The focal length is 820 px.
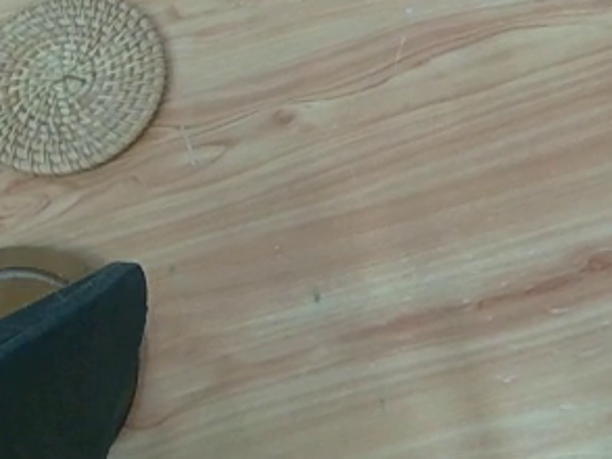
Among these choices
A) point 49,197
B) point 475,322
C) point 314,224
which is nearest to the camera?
point 475,322

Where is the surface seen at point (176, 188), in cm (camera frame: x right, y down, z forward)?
(-5.9, -1.9, 38.6)

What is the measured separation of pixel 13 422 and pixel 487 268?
0.269m

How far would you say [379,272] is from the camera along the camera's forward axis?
1.179 ft

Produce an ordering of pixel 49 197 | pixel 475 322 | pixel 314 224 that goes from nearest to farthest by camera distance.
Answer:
1. pixel 475 322
2. pixel 314 224
3. pixel 49 197

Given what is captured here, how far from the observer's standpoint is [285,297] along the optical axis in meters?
0.363

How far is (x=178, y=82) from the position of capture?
402mm

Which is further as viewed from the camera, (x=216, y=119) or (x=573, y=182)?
(x=216, y=119)

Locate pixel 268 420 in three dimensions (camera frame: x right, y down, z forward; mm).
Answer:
(-15, 79, 348)

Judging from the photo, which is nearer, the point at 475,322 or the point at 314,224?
the point at 475,322

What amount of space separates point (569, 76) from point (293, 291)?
164 mm

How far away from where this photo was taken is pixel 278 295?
363 millimetres

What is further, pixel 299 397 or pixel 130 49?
pixel 130 49

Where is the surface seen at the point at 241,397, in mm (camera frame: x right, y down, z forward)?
(-26, 70, 353)

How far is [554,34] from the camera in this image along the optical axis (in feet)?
1.249

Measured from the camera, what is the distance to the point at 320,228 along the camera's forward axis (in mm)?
370

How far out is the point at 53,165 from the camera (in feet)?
1.288

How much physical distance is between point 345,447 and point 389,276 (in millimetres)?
74

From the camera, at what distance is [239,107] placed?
394 mm

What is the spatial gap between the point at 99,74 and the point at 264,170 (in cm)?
9.6

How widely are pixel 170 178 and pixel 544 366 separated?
0.620 ft

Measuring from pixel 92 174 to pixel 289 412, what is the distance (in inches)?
5.72

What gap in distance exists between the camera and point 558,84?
0.373m
